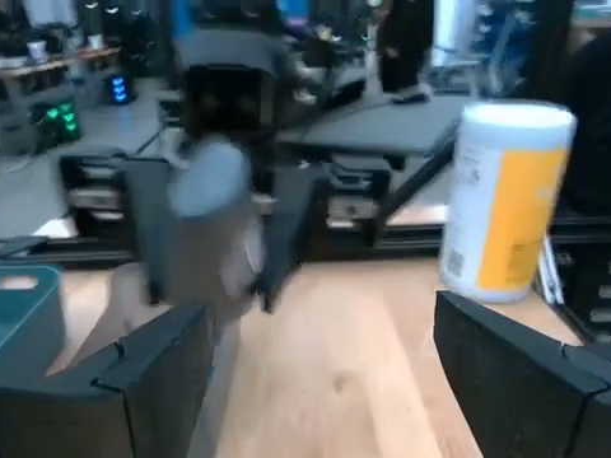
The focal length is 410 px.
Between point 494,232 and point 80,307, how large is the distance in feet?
1.638

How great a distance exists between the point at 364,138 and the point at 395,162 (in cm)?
9.8

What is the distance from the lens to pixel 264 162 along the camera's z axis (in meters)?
0.237

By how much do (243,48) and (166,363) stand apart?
18.1cm

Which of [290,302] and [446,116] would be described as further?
[446,116]

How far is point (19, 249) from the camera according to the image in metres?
0.598

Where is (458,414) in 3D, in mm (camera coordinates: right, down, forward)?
(131, 159, 358)

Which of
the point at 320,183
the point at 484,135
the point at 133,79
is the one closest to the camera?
the point at 320,183

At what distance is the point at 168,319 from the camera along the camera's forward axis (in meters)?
0.084

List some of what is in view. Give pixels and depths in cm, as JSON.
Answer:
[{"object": "big yellow-and-white cylinder", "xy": [504, 196], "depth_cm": 43.4}]

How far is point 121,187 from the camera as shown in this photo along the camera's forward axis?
209mm

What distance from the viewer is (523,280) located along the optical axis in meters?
0.489

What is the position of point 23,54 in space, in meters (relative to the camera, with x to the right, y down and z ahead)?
(-3.267, -2.028, 4.583)

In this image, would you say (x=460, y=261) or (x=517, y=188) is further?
(x=460, y=261)

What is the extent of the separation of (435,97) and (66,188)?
124.4 cm

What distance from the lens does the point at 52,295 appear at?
0.407 metres

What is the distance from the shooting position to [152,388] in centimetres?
6.6

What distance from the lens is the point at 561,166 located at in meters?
0.429
